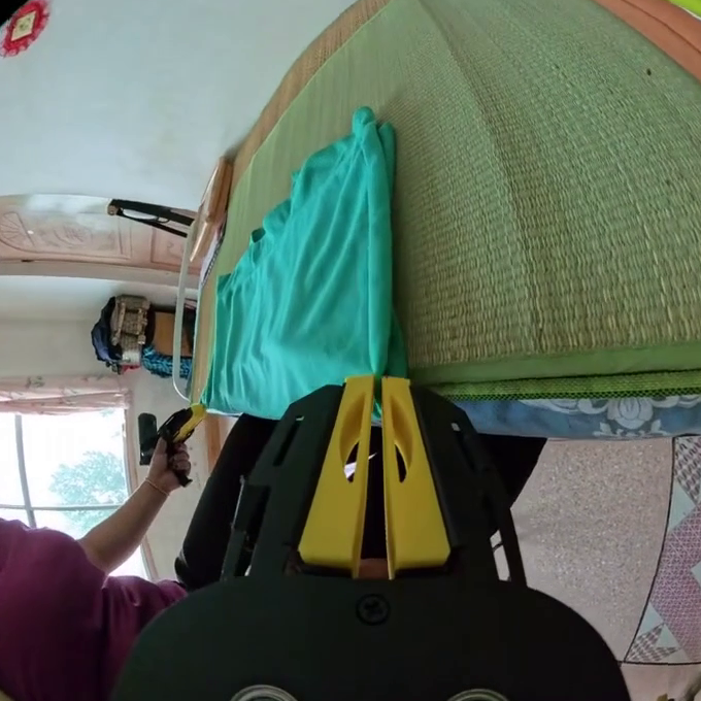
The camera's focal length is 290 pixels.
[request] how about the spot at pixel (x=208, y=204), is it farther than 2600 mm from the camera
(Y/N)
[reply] N.
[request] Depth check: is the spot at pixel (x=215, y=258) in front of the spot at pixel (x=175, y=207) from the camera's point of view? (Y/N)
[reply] Y.
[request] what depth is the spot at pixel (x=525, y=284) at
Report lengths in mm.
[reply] 180 mm.
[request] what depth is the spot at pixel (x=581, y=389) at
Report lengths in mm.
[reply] 149 mm.
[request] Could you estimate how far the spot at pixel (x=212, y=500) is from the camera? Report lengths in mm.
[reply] 511 mm.
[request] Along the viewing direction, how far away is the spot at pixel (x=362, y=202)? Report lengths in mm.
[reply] 324 mm.
